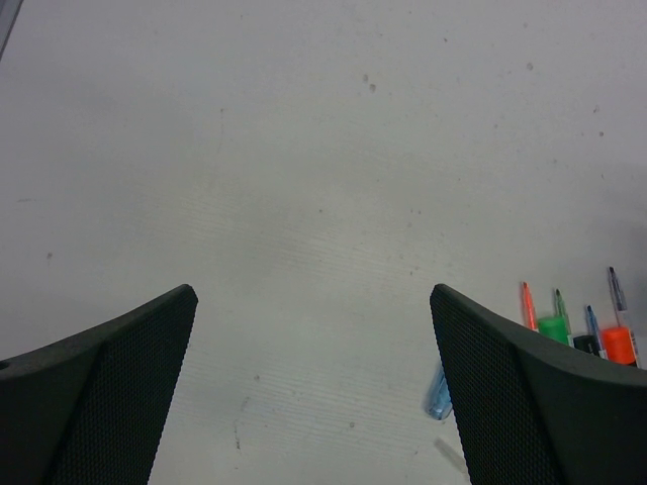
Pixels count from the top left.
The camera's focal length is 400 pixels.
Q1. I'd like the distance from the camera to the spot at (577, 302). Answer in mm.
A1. 396 mm

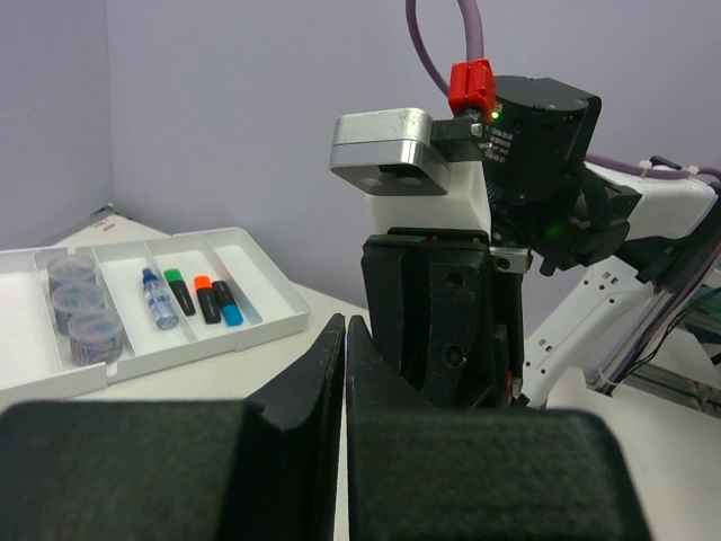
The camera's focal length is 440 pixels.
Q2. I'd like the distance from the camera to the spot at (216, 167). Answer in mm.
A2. 816 mm

